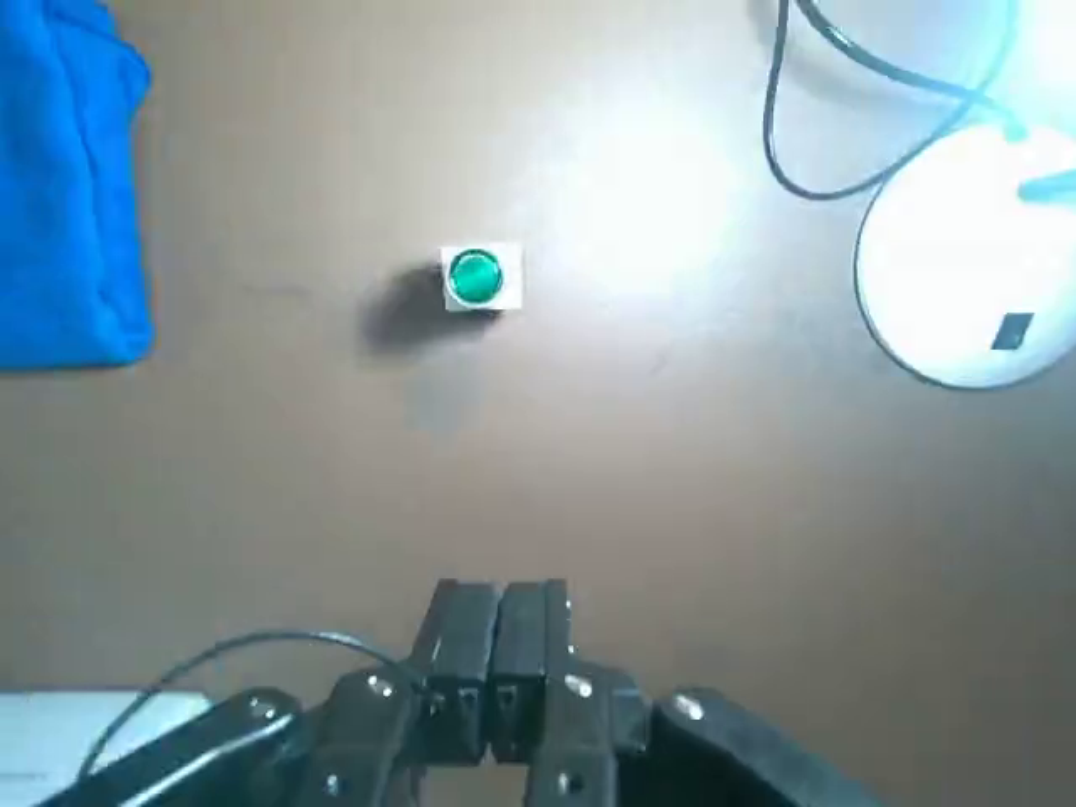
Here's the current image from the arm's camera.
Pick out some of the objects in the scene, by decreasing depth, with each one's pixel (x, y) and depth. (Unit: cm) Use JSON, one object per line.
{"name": "white plastic object", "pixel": [964, 281], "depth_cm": 34.4}
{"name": "blue cloth", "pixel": [73, 286], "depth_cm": 31.3}
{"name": "white plastic object", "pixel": [508, 254], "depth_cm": 30.7}

